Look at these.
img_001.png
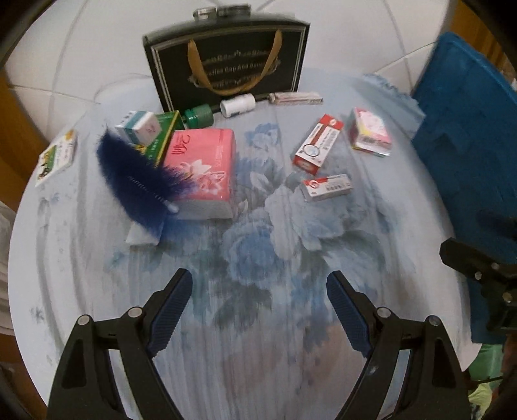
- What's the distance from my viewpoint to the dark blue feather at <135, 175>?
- 179 mm
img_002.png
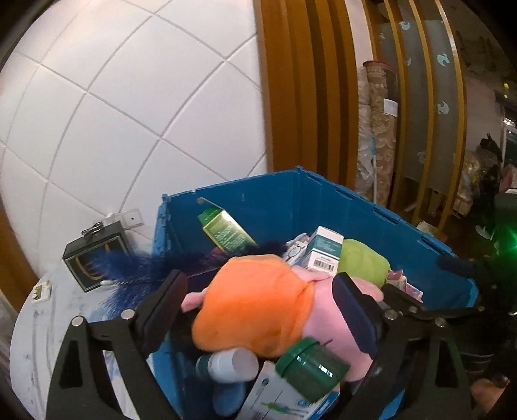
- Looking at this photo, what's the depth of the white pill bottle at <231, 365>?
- 129 mm
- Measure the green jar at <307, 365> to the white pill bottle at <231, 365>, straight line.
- 66 mm
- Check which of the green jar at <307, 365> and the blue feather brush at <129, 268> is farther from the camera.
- The blue feather brush
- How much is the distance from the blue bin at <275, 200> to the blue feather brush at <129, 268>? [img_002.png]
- 482 mm
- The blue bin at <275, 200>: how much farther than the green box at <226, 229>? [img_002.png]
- 246 mm
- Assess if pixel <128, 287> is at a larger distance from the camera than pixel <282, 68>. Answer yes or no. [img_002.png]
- No
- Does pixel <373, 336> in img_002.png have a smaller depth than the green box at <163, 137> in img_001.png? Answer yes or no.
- Yes
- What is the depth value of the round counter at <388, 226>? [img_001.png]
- 251 mm
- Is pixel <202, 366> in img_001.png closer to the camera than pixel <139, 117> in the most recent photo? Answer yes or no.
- Yes
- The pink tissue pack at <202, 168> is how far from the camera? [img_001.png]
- 216 mm
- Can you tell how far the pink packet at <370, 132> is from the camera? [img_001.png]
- 274 mm
